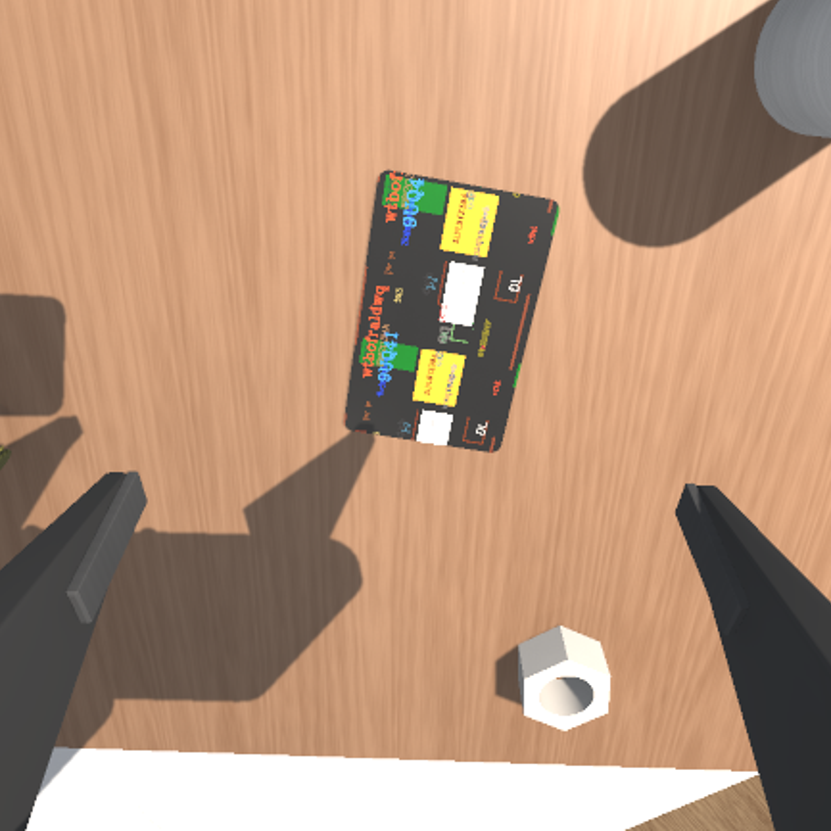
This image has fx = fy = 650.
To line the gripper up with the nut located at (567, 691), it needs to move 58 millimeters to the right.
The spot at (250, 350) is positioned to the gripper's left.
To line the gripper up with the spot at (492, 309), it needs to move 23 millimeters to the right.
